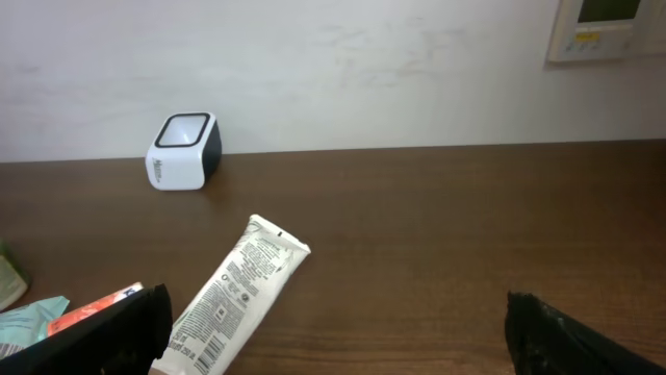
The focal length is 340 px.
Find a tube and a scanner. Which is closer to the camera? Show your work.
Tube: at (238, 292), depth ≈ 28.4 cm
Scanner: at (183, 151), depth ≈ 50.5 cm
Depths: 28.4 < 50.5
Closer to the camera: tube
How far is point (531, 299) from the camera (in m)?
0.08
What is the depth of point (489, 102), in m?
0.59
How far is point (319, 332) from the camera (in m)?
0.29
